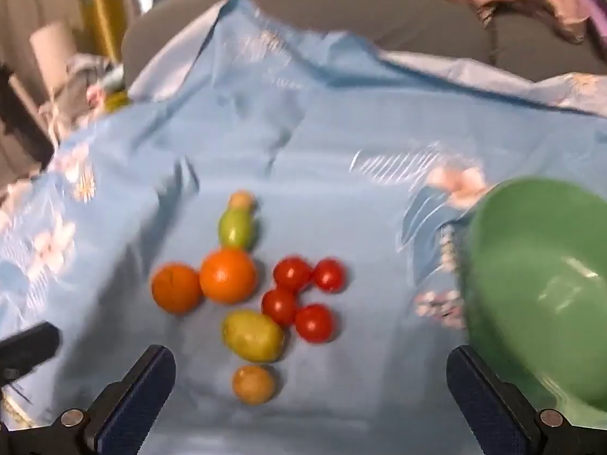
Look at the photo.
Input: The red tomato @ (314,324) or the small orange fruit @ (176,292): which is more compact in the real world?
Output: red tomato
Input: In terms of the image's left and right, which way does the small orange fruit @ (176,292) go to reach the green bowl @ (575,314)?
Output: right
Input: Pretend the robot grabs the red tomato @ (314,324) and brings it to the green bowl @ (575,314). Does the gripper carry it left or right in the frame?
Output: right
